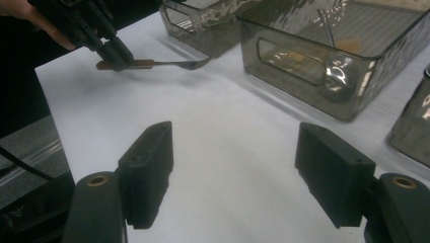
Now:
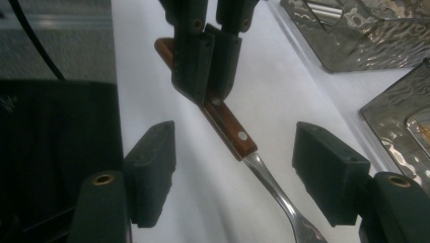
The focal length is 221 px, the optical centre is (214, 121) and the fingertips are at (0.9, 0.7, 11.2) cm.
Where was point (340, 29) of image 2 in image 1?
[198, 30]
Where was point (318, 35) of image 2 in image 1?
[195, 39]
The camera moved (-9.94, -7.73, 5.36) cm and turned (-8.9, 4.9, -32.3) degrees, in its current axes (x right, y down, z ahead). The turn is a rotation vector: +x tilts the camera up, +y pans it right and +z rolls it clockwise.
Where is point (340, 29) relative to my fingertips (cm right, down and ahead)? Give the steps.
In image 1: (198, 30)
Lens distortion: small
Without the rotation = (198, 30) rotated by (8.9, -4.9, 32.3) degrees = (243, -11)
Shift in x = 243 - 340 = -97 px
Pixels from centre = 243 - 214 = 29 px
Depth = (focal length * move right - pixels from centre * move ahead) / shift = (221 * (-9.94) - 29 * 5.36) / (-97) = (-2196.74 - 155.44) / (-97) = -2352.18 / (-97) = 24.2 cm
Right of the camera = (x - centre x) * depth / focal length = (340 - 214) * 24.2 / 221 = 13.8 cm
Down from the camera = (y - centre y) * depth / focal length = (29 - 121) * 24.2 / 221 = -10.1 cm
Offset = (right, down, depth) - fingertips = (13.8, -10.1, 24.2) - (0.9, 0.7, 11.2) = (12.9, -10.8, 13.0) cm
Is that point where the fingertips would close? no
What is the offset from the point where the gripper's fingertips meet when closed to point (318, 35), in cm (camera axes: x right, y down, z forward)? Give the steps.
In image 1: (195, 39)
Lens distortion: small
Without the rotation = (195, 39) rotated by (8.9, -4.9, 32.3) degrees = (235, -4)
Shift in x = 235 - 318 = -83 px
Pixels from centre = 235 - 214 = 21 px
Depth = (focal length * move right - pixels from centre * move ahead) / shift = (221 * (-9.94) - 21 * 5.36) / (-83) = (-2196.74 - 112.56) / (-83) = -2309.3 / (-83) = 27.8 cm
Right of the camera = (x - centre x) * depth / focal length = (318 - 214) * 27.8 / 221 = 13.1 cm
Down from the camera = (y - centre y) * depth / focal length = (35 - 121) * 27.8 / 221 = -10.8 cm
Offset = (right, down, depth) - fingertips = (13.1, -10.8, 27.8) - (0.9, 0.7, 11.2) = (12.2, -11.5, 16.6) cm
Is that point where the fingertips would close? no
